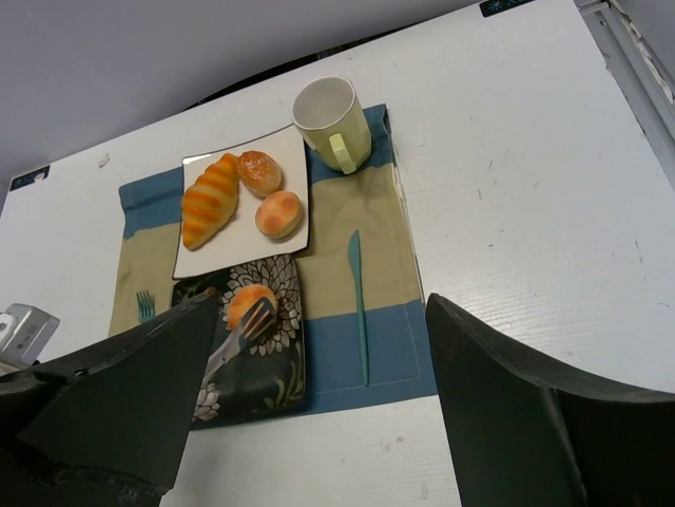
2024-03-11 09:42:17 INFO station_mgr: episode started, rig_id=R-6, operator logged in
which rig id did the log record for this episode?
The log gives the rig id as R-6.

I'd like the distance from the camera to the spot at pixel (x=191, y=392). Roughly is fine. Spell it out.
five inches

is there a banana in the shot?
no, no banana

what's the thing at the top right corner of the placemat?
a pale yellow-green mug

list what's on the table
mug, bread and pastries, two plates, forks, knife, placemat

